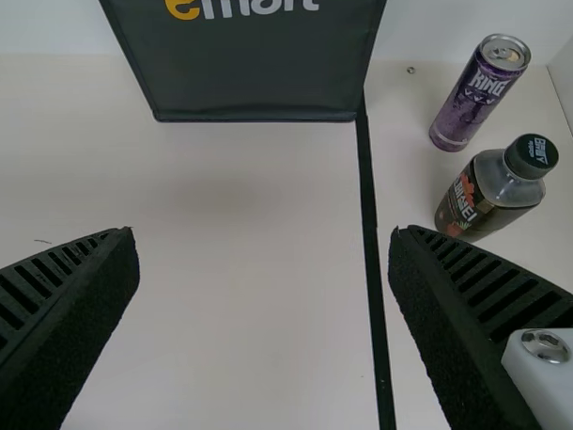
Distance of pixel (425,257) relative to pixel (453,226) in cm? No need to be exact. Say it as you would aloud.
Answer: Thirty-seven centimetres
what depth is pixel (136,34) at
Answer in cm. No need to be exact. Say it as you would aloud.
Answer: Thirty-nine centimetres
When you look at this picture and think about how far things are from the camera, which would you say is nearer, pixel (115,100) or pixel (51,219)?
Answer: Pixel (51,219)
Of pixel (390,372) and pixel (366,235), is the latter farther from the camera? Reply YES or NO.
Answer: YES
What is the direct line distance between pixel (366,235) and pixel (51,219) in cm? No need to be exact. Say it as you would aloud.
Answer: Forty centimetres
